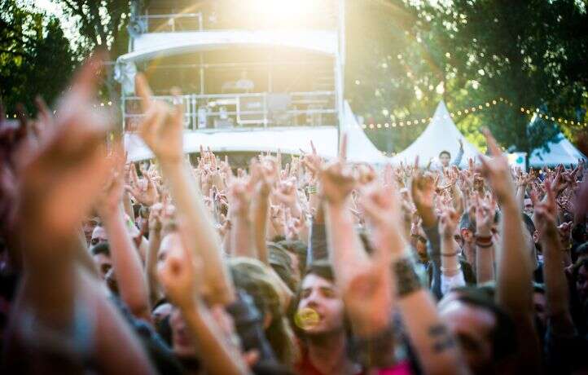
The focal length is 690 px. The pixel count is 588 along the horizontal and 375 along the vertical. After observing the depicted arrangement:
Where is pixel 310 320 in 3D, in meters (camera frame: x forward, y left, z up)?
(3.34, -0.08, -0.65)

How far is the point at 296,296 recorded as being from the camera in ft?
12.5

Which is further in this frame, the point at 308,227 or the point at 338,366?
the point at 308,227

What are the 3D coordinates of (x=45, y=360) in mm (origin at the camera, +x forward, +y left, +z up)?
(1715, 620, -432)

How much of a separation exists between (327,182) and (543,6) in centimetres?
3113

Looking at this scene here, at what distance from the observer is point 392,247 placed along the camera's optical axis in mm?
2246

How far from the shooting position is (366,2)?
41844 millimetres

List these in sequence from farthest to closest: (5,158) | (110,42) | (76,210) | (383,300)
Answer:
(110,42) → (5,158) → (383,300) → (76,210)

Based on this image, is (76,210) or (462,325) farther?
(462,325)

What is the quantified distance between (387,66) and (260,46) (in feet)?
79.9

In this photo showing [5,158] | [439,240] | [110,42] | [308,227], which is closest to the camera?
[5,158]

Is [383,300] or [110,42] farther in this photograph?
[110,42]

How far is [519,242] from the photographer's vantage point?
3.03 m

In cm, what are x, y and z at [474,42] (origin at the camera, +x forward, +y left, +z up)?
(3231, -848, 679)

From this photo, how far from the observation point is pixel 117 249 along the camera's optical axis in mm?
3225

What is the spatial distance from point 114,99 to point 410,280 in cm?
2141

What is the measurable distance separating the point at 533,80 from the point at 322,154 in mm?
15312

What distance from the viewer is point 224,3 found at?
25531 mm

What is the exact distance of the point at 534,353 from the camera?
3014 millimetres

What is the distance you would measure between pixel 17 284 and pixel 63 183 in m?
1.35

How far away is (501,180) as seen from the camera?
3.04 meters

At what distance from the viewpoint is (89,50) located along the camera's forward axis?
26.2 meters

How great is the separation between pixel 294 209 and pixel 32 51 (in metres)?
23.2
